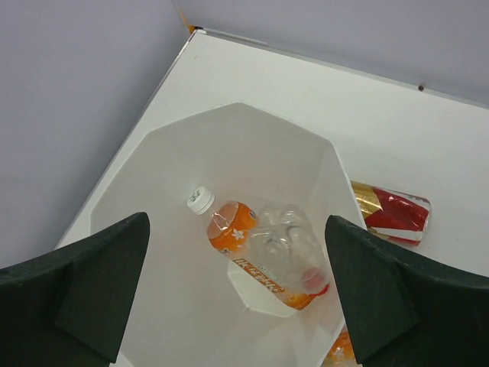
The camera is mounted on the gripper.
is the white cap at [201, 199] close enough for the fingertips if they can only reach 130 mm? (yes/no)
No.
What 3D move in camera directions (left/right, up/down, forward/back) takes the bottle at [230, 221] to the position of the white cap at [201, 199]? Report lengths in mm.
Left by 33 mm, up by 26 mm, back by 6 mm.
